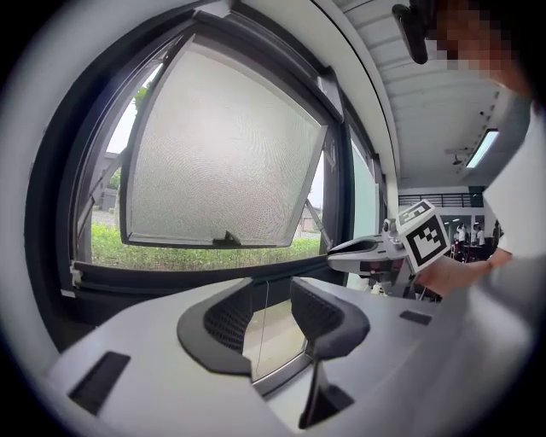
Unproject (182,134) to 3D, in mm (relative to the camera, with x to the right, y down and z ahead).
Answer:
(-299, -279, 337)

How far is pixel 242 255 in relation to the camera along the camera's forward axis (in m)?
0.609

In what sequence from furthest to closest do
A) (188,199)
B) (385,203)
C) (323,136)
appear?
(385,203) > (323,136) > (188,199)

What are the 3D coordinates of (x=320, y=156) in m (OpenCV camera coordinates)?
(0.275, -0.348, 0.670)

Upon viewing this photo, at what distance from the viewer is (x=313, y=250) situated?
69.3 cm

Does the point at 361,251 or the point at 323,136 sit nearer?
the point at 361,251

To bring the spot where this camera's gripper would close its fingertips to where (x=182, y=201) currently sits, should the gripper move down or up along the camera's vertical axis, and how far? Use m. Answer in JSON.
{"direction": "up", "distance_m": 0.111}

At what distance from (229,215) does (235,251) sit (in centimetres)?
17.5

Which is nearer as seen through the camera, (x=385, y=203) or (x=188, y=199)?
(x=188, y=199)

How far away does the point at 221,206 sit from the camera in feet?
1.648

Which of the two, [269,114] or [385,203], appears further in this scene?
[385,203]

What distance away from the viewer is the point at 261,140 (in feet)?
1.642

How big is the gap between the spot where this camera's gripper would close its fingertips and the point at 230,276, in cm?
16.9

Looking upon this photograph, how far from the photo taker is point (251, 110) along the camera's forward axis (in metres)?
0.426

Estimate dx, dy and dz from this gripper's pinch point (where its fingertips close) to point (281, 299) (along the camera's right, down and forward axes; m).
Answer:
(0.018, 0.185, 0.229)

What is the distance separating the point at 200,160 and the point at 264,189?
0.970 feet

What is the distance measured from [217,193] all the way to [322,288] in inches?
19.36

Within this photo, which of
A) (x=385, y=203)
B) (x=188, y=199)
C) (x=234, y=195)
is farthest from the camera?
(x=385, y=203)

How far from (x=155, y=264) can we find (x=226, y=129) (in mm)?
582

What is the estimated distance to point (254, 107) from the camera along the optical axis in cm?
42.9

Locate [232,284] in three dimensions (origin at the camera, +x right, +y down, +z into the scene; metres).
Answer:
(-0.028, 0.047, 0.082)

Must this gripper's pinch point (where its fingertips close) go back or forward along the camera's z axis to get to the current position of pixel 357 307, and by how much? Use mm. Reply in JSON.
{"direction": "back", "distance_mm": 61}

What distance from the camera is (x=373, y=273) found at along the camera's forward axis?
16.0cm

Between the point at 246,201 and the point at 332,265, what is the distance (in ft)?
1.463

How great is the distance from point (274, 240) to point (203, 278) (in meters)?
0.534

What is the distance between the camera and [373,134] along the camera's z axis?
1.341 meters

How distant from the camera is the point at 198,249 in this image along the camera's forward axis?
0.489 meters
